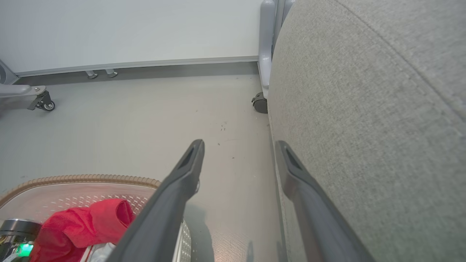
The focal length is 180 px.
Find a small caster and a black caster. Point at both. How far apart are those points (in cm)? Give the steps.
Small caster: pixel (46, 106), depth ~ 58.0 cm
Black caster: pixel (259, 103), depth ~ 51.1 cm
Difference across the image ~ 70.6 cm
Depth difference = 58.0 - 51.1 = 6.9 cm
Straight-line distance = sqrt(difference across the image**2 + depth difference**2) = sqrt(70.6**2 + 6.9**2) = 70.9 cm
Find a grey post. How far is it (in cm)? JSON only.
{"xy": [267, 36], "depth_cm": 53.3}
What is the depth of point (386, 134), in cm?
9.3
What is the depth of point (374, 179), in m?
0.09
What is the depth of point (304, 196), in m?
0.07
